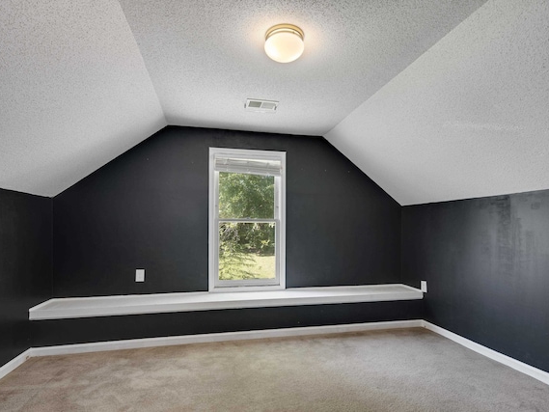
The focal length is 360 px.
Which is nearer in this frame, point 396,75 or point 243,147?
point 396,75

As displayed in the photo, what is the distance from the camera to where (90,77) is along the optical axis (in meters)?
2.24

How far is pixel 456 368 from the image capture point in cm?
296

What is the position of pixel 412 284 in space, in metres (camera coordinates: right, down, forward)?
(1.70, 0.96, 4.35)

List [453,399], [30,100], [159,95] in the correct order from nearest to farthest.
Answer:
[30,100], [453,399], [159,95]

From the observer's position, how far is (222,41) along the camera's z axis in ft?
7.30

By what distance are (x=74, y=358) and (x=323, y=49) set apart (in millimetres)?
3319

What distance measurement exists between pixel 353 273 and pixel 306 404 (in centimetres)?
227

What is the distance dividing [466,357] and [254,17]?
3.27 m

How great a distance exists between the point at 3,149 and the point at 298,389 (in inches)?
102

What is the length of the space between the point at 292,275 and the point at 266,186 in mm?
1125

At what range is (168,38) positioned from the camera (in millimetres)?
2180

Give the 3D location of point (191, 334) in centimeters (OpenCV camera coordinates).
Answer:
(-84, 130, 361)

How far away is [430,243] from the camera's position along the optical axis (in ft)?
13.3

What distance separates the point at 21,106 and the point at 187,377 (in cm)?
220

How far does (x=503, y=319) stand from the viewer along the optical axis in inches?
121

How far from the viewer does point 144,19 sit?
78.2 inches

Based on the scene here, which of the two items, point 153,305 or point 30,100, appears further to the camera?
point 153,305

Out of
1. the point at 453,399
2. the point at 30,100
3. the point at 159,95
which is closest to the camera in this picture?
the point at 30,100

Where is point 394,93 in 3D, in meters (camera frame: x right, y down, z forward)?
(0.96, -0.91, 2.84)

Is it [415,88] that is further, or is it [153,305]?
[153,305]

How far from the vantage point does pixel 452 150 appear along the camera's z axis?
9.80ft

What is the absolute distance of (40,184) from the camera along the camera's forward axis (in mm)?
3228
